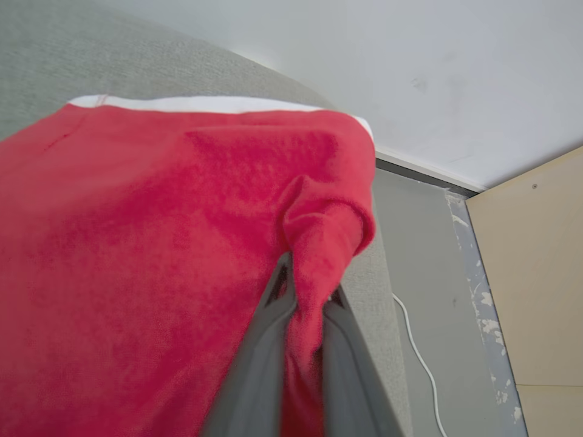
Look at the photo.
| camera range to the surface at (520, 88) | 60.3 cm |
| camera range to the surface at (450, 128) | 73.1 cm |
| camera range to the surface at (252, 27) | 46.8 cm |
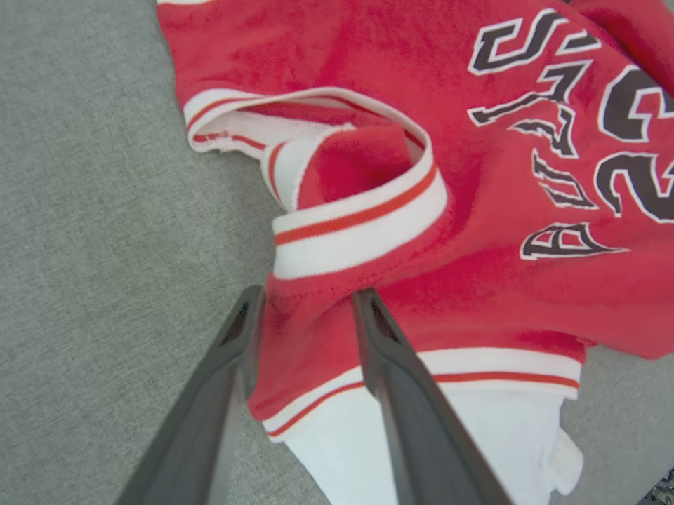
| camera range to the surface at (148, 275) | 13.2 cm |
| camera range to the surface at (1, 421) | 11.2 cm |
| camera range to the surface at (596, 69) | 17.8 cm |
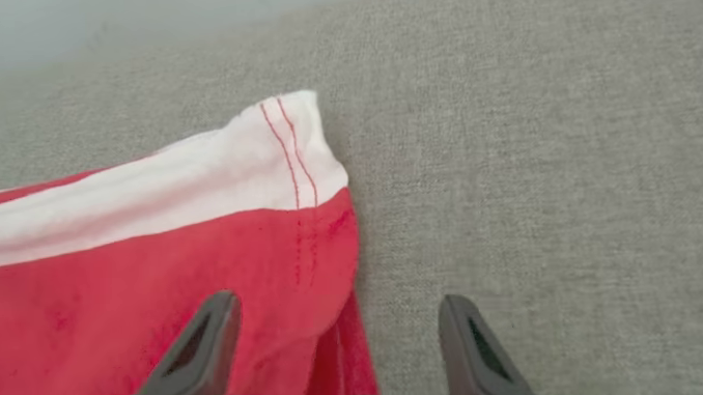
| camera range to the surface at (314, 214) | 14.2 cm |
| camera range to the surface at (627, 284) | 11.8 cm |
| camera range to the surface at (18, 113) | 23.3 cm |
